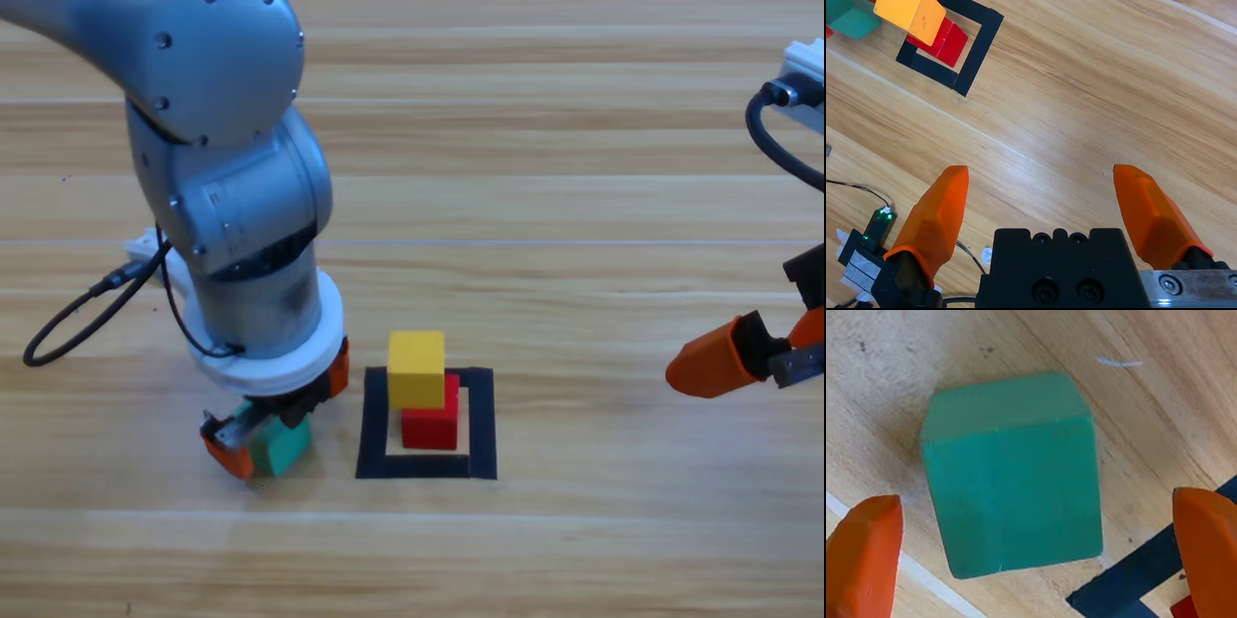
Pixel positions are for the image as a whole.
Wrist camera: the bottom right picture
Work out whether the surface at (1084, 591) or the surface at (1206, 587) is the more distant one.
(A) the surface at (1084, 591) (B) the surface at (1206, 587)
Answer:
A
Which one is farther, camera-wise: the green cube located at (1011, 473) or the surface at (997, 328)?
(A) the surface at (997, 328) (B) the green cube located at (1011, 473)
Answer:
A
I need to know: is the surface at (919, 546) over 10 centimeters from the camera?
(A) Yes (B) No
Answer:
A
